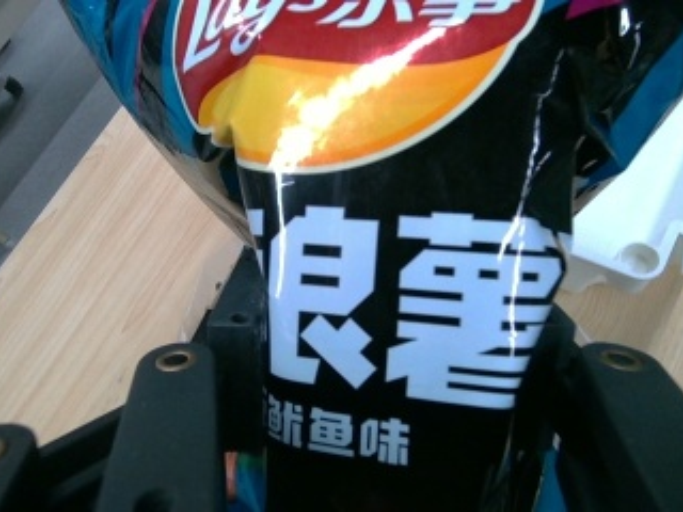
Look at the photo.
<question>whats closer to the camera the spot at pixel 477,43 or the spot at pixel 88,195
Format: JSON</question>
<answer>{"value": "spot at pixel 477,43"}</answer>
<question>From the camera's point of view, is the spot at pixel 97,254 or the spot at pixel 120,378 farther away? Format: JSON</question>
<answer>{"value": "spot at pixel 97,254"}</answer>
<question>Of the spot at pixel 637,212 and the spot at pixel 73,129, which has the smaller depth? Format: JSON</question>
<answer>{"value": "spot at pixel 637,212"}</answer>
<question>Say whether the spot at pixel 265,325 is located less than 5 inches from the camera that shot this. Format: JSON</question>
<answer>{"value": true}</answer>
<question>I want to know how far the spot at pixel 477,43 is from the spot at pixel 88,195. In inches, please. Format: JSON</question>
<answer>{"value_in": 18.7}</answer>
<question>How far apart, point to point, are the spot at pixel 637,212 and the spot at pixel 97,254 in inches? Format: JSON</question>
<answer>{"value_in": 17.1}</answer>
